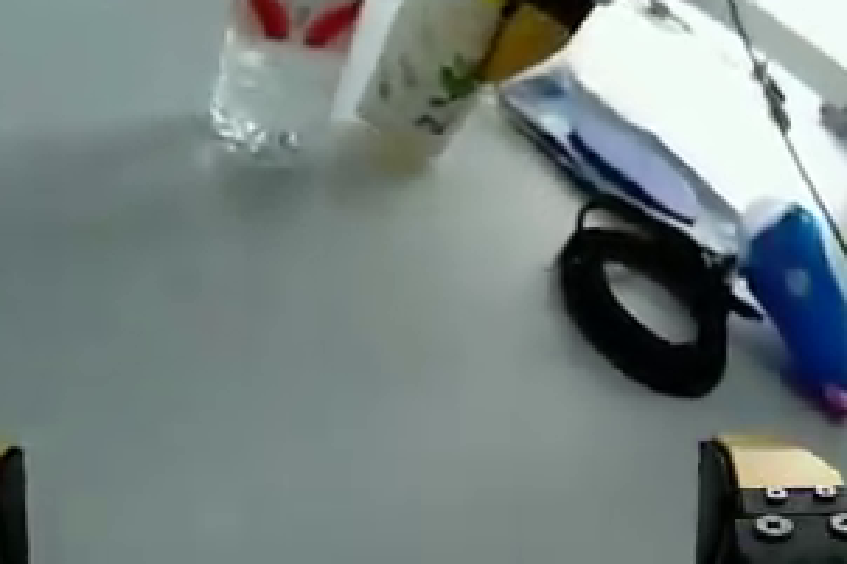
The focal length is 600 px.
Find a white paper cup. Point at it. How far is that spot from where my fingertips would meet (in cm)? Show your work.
Where the fingertips would meet: pixel (332, 430), depth ≈ 12.4 cm
White paper cup: pixel (419, 96), depth ≈ 29.0 cm
Ahead = object depth − fingertip depth = 29.0 − 12.4 = 16.6 cm
Right of the fingertips ≈ 4.0 cm
Down from the fingertips ≈ -10.2 cm
Total distance = √(ahead² + right² + down²) = √(16.6² + 4.0² + (-10.2)²) = 19.9 cm
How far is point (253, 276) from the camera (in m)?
0.22
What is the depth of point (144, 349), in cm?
18.0
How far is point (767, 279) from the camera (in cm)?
25.7
